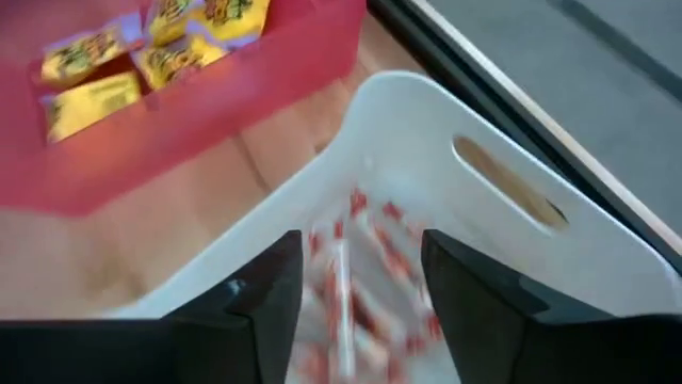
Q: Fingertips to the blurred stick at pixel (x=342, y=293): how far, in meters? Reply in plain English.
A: From the end effector fingertips to the blurred stick at pixel (x=342, y=293) it is 0.083 m.
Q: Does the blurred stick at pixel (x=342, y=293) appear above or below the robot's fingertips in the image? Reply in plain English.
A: The blurred stick at pixel (x=342, y=293) appears below the robot's fingertips in the image.
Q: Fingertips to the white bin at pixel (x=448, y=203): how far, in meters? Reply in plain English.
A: From the end effector fingertips to the white bin at pixel (x=448, y=203) it is 0.096 m.
